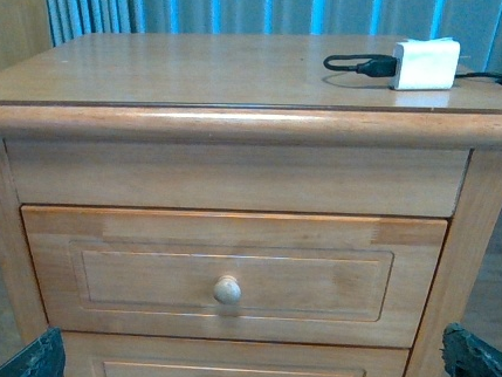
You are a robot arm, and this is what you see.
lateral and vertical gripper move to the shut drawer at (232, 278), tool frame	0.5 in right / 7.1 in down
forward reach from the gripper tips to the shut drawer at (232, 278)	11.0 in
